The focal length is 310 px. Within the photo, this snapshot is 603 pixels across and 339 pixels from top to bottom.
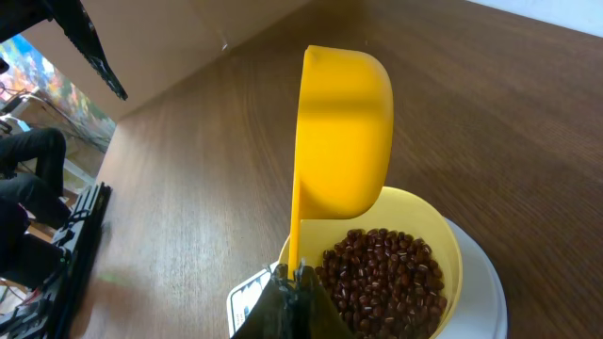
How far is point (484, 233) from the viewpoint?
0.26m

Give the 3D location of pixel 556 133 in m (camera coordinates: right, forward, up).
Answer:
(0.243, 0.286, 0.034)

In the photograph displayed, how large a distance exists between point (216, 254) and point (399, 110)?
29.5 cm

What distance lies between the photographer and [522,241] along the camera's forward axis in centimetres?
23.9

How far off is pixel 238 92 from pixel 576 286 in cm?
59.2

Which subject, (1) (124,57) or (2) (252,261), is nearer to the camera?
(2) (252,261)

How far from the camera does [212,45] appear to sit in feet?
2.76

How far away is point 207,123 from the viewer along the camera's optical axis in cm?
61.7

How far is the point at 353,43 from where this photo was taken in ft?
1.87

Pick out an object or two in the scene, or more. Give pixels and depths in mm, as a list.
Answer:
- bowl (435,226): 199 mm
- scoop (344,132): 95 mm

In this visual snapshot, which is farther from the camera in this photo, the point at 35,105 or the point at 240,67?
the point at 35,105

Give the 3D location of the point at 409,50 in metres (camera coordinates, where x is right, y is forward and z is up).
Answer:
(0.173, 0.478, 0.186)

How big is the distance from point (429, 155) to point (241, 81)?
47.8 centimetres

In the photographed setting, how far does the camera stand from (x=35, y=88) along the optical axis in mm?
2003

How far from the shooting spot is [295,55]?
0.65 m

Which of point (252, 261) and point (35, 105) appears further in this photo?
point (35, 105)

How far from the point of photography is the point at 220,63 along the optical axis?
818 mm

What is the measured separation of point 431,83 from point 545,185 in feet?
0.65
